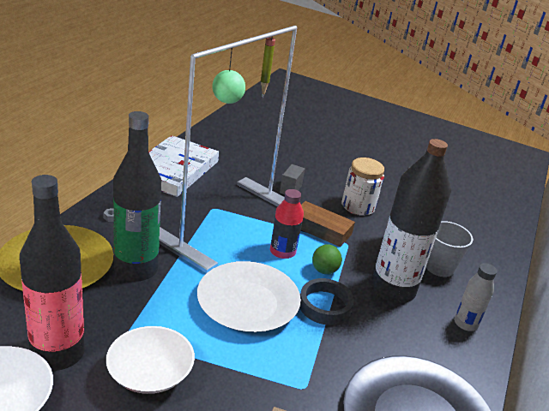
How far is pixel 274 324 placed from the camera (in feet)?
3.396

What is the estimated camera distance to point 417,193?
1.024m

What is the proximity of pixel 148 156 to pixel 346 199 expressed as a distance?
0.511m

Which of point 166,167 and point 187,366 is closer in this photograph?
point 187,366

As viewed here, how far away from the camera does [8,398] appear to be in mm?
874

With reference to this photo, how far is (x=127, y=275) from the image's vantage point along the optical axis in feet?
3.611

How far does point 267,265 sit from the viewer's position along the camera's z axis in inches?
45.47

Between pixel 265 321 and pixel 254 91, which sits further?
pixel 254 91

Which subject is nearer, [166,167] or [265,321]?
[265,321]

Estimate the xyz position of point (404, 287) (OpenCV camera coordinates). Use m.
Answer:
(0.235, 0.148, 1.127)

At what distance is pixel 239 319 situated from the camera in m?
1.055

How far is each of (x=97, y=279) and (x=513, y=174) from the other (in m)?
1.109

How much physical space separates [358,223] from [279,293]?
310 millimetres

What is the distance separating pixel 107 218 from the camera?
4.051ft

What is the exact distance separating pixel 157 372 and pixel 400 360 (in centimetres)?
38.1

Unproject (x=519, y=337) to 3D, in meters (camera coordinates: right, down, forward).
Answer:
(0.495, 0.268, 1.251)

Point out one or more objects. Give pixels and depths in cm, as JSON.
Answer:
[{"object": "cup", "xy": [446, 253], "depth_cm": 119.0}, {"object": "bottle", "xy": [413, 226], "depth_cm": 105.5}]

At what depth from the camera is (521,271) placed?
1.283 metres
